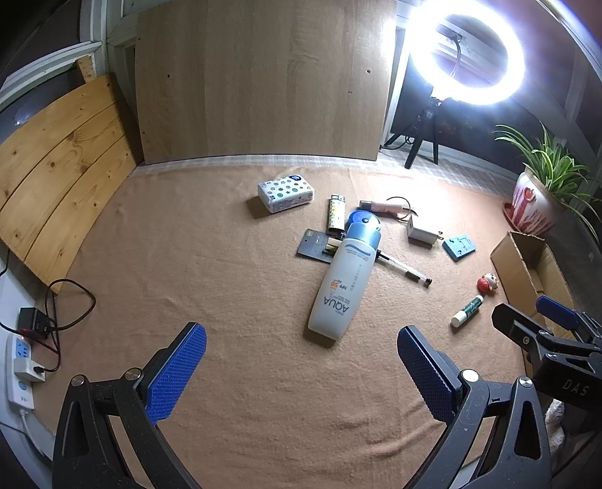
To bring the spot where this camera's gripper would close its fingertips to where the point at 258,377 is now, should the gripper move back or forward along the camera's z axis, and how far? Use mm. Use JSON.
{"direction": "forward", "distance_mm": 73}

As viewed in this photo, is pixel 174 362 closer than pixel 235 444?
Yes

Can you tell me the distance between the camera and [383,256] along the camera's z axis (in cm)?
30.3

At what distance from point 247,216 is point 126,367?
26.9cm

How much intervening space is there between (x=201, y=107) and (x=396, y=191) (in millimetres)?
437

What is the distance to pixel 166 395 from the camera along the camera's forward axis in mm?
65

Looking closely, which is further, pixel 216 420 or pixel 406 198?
pixel 406 198

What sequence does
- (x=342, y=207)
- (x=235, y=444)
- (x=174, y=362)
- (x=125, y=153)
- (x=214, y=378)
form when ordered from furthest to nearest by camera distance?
(x=125, y=153)
(x=342, y=207)
(x=214, y=378)
(x=235, y=444)
(x=174, y=362)

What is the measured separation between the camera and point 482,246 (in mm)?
343

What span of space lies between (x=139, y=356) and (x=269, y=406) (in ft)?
0.516

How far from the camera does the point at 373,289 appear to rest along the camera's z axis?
0.276 meters

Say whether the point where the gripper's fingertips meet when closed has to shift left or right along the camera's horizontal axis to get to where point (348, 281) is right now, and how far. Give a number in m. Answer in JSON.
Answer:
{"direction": "right", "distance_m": 0.049}

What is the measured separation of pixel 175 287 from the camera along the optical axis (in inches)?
10.09

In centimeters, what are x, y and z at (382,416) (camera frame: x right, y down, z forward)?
(8.0, 16.0, 18.2)

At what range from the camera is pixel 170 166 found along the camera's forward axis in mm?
430

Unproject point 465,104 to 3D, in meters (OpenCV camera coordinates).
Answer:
(0.382, -0.359, 0.353)

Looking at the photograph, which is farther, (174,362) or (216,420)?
(216,420)

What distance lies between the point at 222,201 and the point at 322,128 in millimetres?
261

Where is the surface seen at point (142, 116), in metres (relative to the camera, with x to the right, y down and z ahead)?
(-0.364, -0.318, 0.360)

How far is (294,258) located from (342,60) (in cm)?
40.4

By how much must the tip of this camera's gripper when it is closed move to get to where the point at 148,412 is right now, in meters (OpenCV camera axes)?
(-0.050, 0.016, -0.081)

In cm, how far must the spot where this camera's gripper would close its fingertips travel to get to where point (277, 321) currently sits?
12.1

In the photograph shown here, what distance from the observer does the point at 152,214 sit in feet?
1.089

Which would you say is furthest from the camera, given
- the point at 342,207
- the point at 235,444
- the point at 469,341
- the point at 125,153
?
the point at 125,153

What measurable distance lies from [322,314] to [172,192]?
347 millimetres

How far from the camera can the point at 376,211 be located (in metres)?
0.367

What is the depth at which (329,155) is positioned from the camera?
47.7cm
